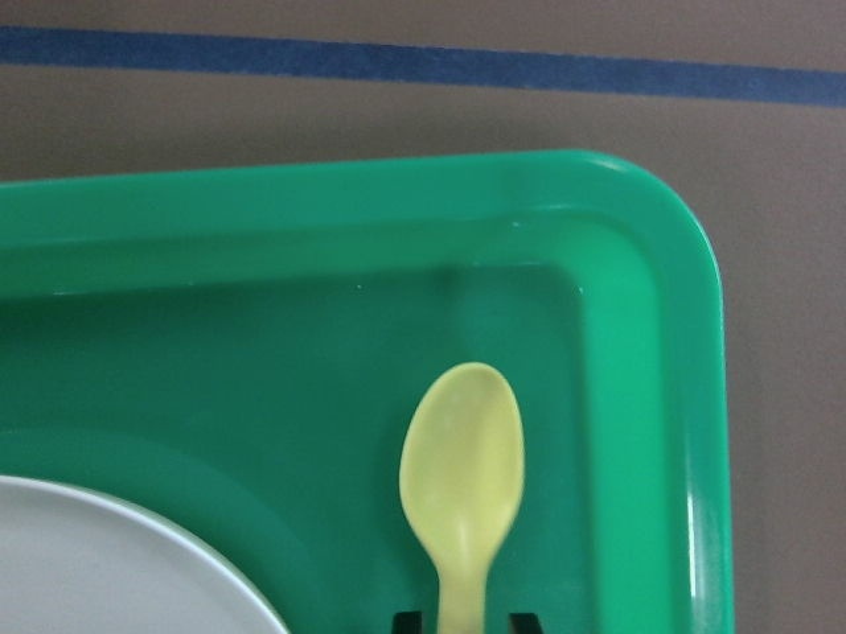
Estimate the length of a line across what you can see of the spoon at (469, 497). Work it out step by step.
Real size ≈ 3.0 cm
Opposite edges: (401, 497), (521, 497)
Size in the image = 521 − 401 = 120 px
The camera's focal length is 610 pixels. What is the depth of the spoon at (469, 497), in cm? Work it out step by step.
Depth = focal length × real size / size in the image = 610 × 3.0 / 120 = 15.2 cm
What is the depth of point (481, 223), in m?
0.142
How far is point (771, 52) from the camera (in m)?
0.174
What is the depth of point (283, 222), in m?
0.134
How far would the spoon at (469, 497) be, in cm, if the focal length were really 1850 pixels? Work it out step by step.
Depth = focal length × real size / size in the image = 1850 × 3.0 / 120 = 46.2 cm
